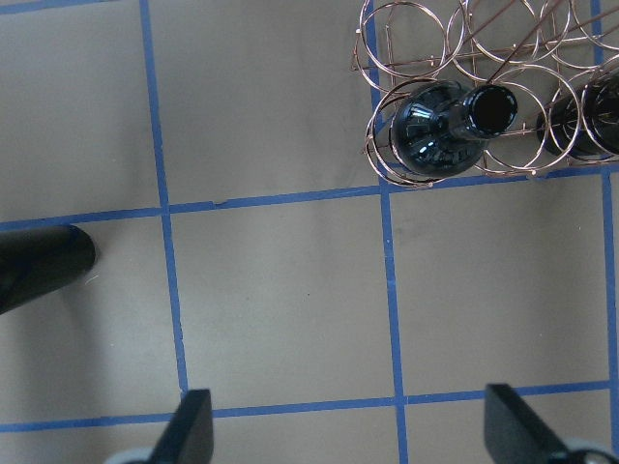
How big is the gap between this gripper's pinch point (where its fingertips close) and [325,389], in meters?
0.370

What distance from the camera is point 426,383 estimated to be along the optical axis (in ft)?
1.654

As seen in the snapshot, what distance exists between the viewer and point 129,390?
518 millimetres

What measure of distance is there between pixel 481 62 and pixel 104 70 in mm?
409

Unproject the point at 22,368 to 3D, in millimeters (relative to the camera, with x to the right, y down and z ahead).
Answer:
(-343, 164, 521)

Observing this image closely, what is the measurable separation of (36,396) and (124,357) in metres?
0.119

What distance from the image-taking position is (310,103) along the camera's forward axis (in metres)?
0.485

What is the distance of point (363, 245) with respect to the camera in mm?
495

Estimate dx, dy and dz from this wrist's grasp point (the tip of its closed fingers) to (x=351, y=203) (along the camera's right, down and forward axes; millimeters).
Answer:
(29, -88, 332)

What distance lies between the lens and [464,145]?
1.006ft

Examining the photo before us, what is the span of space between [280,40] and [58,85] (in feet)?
0.827

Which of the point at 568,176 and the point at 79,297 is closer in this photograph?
the point at 568,176

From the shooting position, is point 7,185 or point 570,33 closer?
point 570,33

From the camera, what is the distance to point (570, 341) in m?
0.495

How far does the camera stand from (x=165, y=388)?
1.692 feet

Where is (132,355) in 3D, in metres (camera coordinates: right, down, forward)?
(-0.211, 0.146, 0.514)

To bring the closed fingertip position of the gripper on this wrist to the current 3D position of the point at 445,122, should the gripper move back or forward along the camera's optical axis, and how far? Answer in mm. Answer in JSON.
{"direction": "forward", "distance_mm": 134}

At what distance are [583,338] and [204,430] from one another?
492 mm

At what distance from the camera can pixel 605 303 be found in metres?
0.490

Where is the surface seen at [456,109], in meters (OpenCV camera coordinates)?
(0.080, -0.067, 0.252)

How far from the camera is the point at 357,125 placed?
1.591 feet

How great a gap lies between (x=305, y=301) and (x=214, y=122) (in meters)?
0.222

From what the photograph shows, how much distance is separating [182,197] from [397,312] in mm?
272

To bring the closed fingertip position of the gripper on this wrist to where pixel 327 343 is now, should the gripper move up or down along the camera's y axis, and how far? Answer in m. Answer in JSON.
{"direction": "down", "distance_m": 0.070}

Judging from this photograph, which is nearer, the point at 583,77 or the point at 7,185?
the point at 583,77
